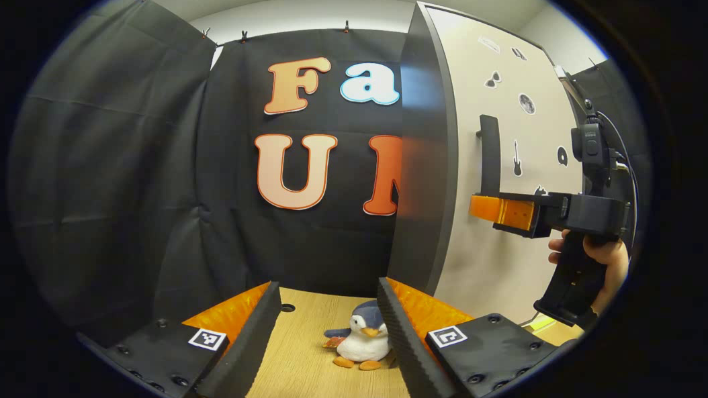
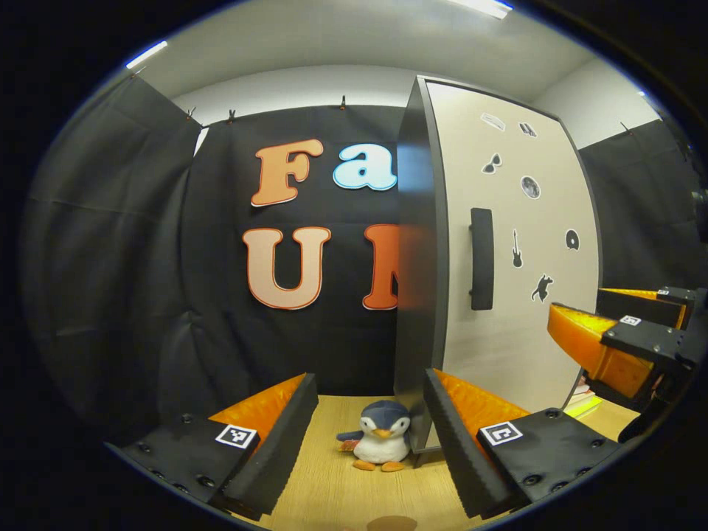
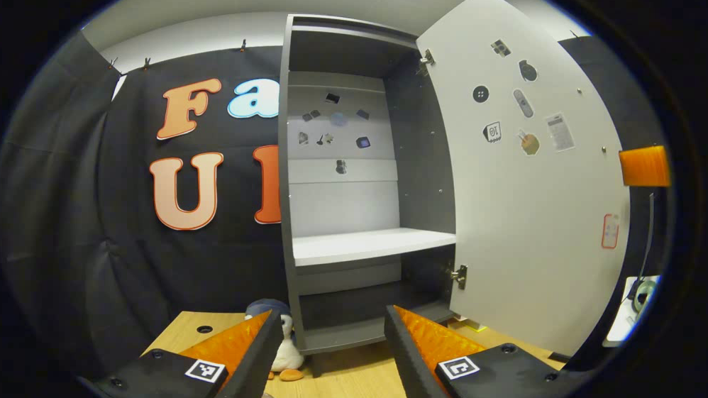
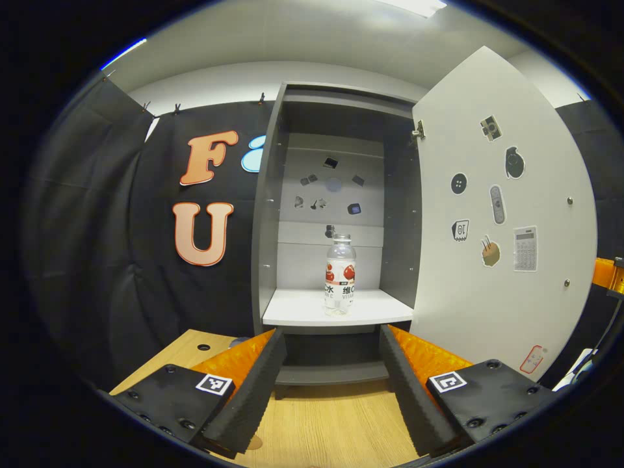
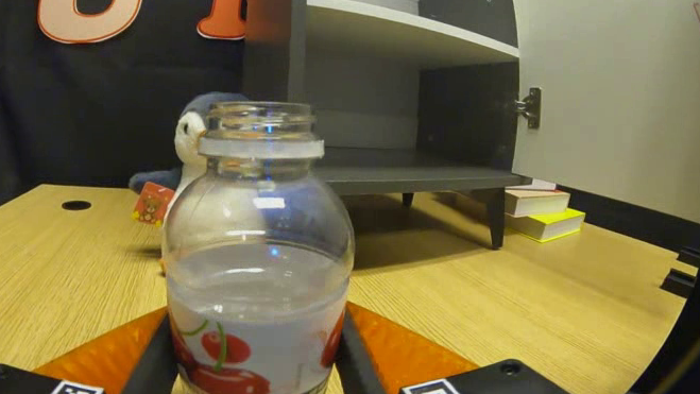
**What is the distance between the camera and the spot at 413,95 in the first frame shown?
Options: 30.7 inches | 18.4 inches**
18.4 inches

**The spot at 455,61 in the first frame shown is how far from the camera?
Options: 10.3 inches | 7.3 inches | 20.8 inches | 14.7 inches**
10.3 inches

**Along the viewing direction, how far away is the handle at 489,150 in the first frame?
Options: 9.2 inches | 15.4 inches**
9.2 inches

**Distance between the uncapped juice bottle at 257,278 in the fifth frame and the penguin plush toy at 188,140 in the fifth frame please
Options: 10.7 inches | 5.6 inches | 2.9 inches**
10.7 inches

